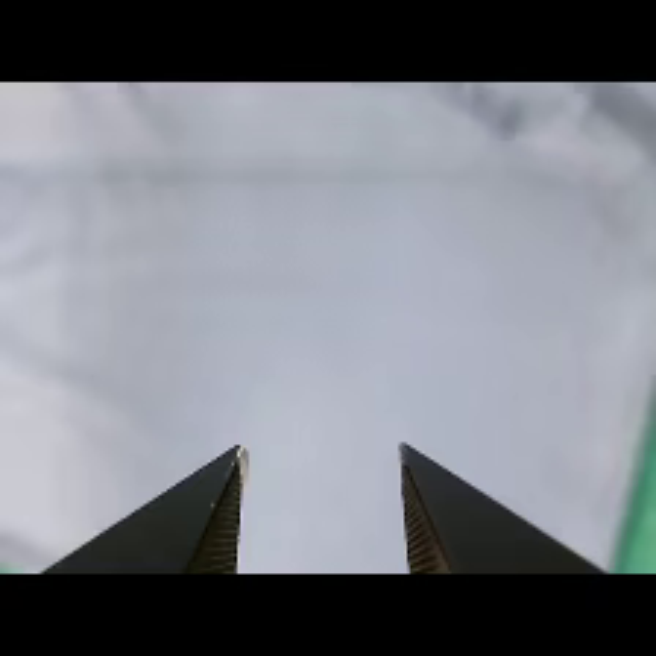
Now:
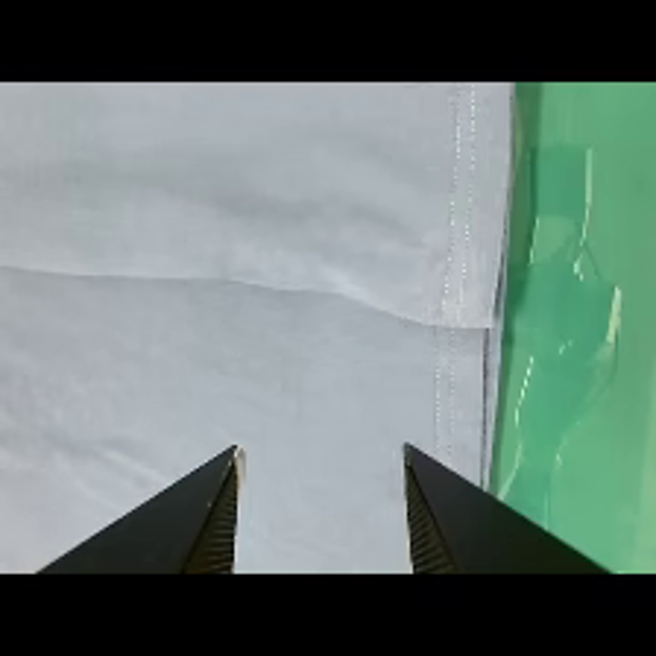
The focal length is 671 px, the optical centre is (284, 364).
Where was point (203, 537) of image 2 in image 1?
on the gripper
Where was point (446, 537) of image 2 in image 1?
on the gripper
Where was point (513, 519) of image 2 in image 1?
on the gripper
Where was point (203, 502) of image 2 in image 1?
on the gripper
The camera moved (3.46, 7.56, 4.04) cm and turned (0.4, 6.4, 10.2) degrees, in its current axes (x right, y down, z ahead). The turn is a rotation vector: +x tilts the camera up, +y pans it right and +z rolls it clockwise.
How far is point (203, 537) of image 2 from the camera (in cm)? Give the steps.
Match in image 1: it moves with the camera, so can't triangulate
Estimated depth ≈ 13.0 cm
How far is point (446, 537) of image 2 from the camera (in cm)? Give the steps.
Match in image 1: it moves with the camera, so can't triangulate
Estimated depth ≈ 13.2 cm
